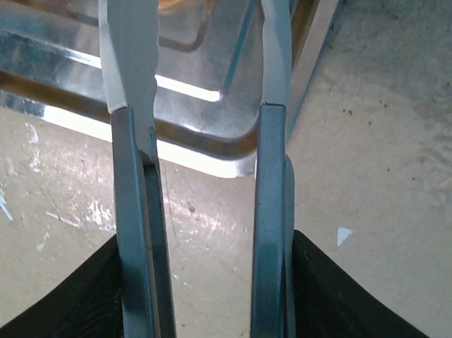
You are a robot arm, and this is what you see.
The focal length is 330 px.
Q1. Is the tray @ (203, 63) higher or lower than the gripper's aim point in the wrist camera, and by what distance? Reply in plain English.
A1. Around 0.9 in up, I think.

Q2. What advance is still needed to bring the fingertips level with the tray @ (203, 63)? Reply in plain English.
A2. Looks like 4.8 in.

